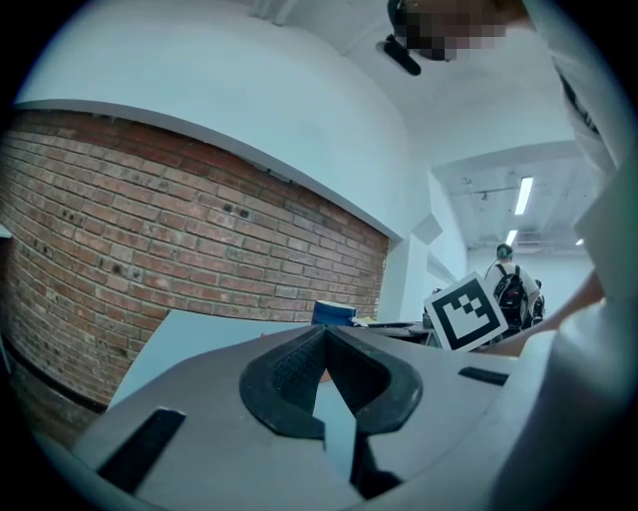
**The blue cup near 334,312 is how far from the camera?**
about 21.8 centimetres

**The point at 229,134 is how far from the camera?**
about 41.4 centimetres

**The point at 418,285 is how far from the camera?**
about 110.6 centimetres

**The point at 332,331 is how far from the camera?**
about 9.8 centimetres

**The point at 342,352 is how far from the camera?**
about 8.7 centimetres

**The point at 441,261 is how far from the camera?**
about 166.1 centimetres

